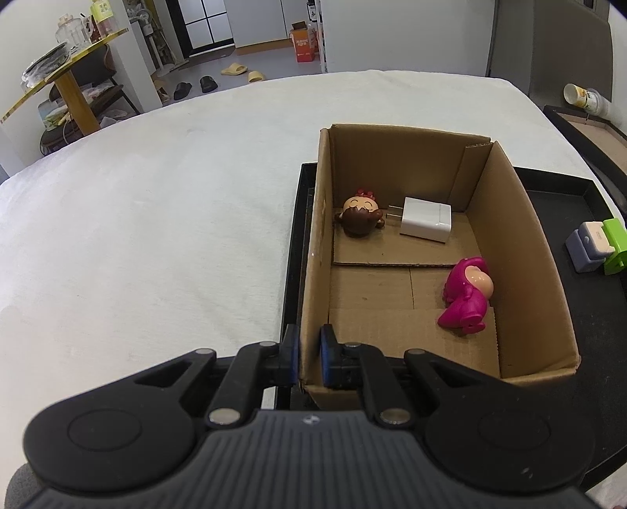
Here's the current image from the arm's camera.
(1) Determine the physical width of the brown-haired doll @ [360, 216].
Solution: The physical width of the brown-haired doll @ [360, 216] comes out to 1.4 inches.
(2) What is the direct line distance between the brown-haired doll @ [360, 216] and the cardboard box @ [375, 287]?
Solution: Measured point to point, the brown-haired doll @ [360, 216] and the cardboard box @ [375, 287] are 2.4 inches apart.
